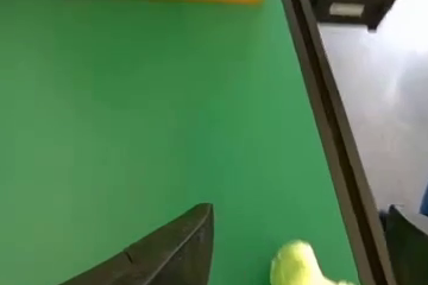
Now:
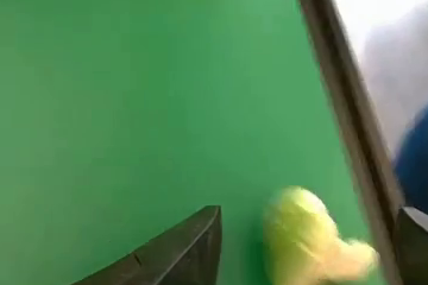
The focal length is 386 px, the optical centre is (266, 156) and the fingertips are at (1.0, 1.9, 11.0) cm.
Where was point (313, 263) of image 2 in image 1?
out of view
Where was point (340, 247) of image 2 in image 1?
out of view
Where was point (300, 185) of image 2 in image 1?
[300, 238]
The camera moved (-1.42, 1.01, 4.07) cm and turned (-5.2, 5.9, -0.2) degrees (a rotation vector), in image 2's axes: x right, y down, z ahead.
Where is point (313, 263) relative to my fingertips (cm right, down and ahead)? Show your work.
Match in image 1: out of view, so can't triangulate
Estimated depth ≈ 10.6 cm
Right of the camera = (x − centre x) × depth ÷ focal length = (313 − 266) × 10.6 ÷ 386 = 1.3 cm
Down from the camera = (y − centre y) × depth ÷ focal length = (263 − 156) × 10.6 ÷ 386 = 2.9 cm
Offset = (right, down, depth) − fingertips = (1.3, 2.9, 10.6) − (1.0, 1.9, 11.0) = (0.3, 1.0, -0.4) cm
Between the fingers? yes
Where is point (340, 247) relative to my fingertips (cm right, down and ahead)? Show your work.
Match in image 1: out of view, so can't triangulate
Estimated depth ≈ 11.4 cm
Right of the camera = (x − centre x) × depth ÷ focal length = (340 − 266) × 11.4 ÷ 386 = 2.2 cm
Down from the camera = (y − centre y) × depth ÷ focal length = (247 − 156) × 11.4 ÷ 386 = 2.7 cm
Offset = (right, down, depth) − fingertips = (2.2, 2.7, 11.4) − (1.0, 1.9, 11.0) = (1.2, 0.8, 0.4) cm
Between the fingers? yes
